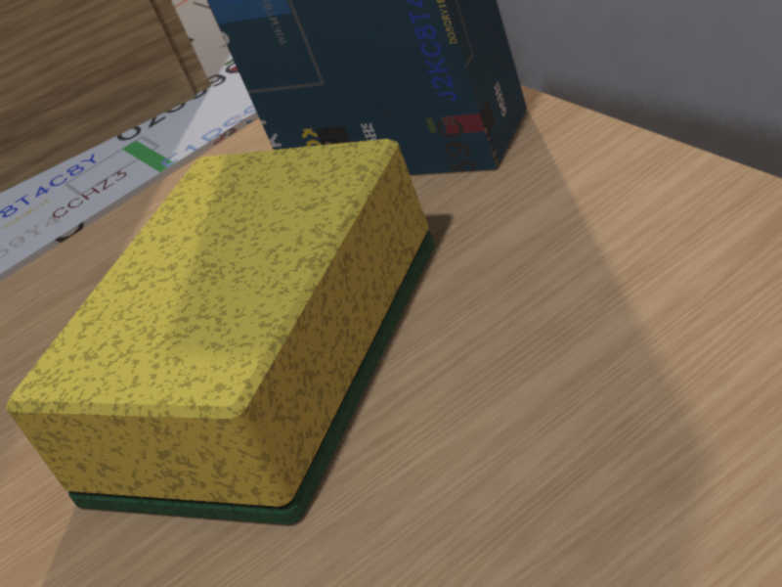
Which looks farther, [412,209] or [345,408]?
[412,209]

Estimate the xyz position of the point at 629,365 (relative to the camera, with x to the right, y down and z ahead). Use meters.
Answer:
(0.061, 0.018, 0.287)

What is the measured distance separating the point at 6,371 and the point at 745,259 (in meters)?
0.24

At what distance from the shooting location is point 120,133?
49.8 centimetres

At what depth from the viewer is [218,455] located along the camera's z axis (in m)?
0.27

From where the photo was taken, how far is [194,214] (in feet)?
1.10

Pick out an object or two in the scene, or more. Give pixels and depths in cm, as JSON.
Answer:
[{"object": "sponge", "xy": [232, 337], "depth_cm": 28.0}]

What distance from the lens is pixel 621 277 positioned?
1.033 feet

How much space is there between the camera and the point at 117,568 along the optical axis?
0.947 ft

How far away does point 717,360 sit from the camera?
0.28 meters

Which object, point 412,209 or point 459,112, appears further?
point 459,112

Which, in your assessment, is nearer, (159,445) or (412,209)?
(159,445)

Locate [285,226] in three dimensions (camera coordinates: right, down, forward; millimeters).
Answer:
(-29, -19, 313)

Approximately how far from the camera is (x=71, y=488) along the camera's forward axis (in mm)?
305

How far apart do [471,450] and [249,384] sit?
0.194 ft

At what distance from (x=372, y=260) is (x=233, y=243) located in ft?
0.13

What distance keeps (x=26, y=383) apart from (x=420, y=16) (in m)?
0.16

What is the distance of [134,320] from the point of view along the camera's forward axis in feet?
0.98
